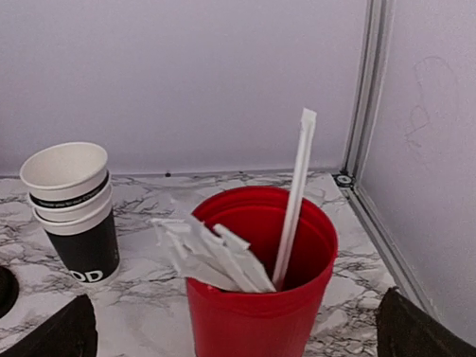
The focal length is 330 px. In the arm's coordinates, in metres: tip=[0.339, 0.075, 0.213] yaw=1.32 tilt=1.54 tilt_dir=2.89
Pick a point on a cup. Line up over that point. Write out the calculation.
Cup: pixel (251, 337)
Where the gripper would land: below the image
Offset right in the image ≈ 0.011 m
Offset up in the image ≈ 0.050 m
Image right, in the arm's axes = (cos(yaw), sin(yaw)) = (cos(1.32), sin(1.32)) = (0.248, 0.969)
Image up, in the arm's axes = (-sin(yaw), cos(yaw)) = (-0.969, 0.248)
Move = offset right × image right + offset up × image up = 0.011 × (0.248, 0.969) + 0.050 × (-0.969, 0.248) = (-0.046, 0.023) m
Goal = tip + move = (0.339, 0.075) + (-0.046, 0.023) = (0.293, 0.098) m
Distance to move = √((-0.046)² + 0.023²) = 0.051 m
Lined up before the move (within 0.02 m)? 0.051 ≥ 0.02, so no
